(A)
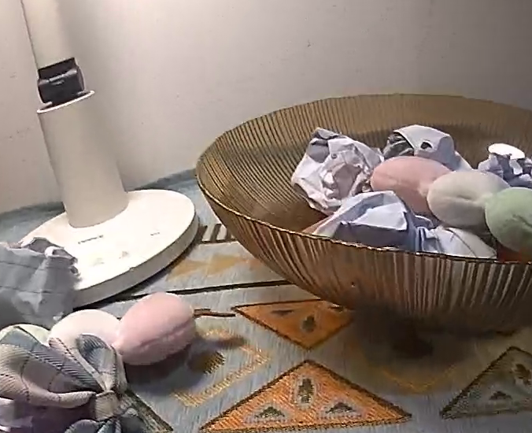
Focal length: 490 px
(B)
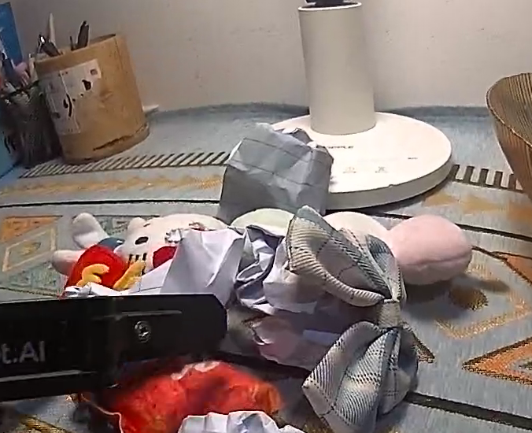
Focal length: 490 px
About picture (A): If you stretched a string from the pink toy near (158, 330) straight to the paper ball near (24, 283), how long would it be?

9.3 centimetres

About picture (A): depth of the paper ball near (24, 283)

24.2 centimetres

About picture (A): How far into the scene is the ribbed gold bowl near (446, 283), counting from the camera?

15.5 centimetres

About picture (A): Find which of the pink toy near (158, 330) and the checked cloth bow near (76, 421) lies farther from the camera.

The pink toy

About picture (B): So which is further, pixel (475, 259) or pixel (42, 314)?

Pixel (475, 259)

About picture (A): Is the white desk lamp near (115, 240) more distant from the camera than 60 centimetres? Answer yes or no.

No

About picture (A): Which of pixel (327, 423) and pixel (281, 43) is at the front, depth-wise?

Pixel (327, 423)

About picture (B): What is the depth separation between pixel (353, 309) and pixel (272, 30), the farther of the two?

27.3 centimetres

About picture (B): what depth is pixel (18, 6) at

52.4 centimetres

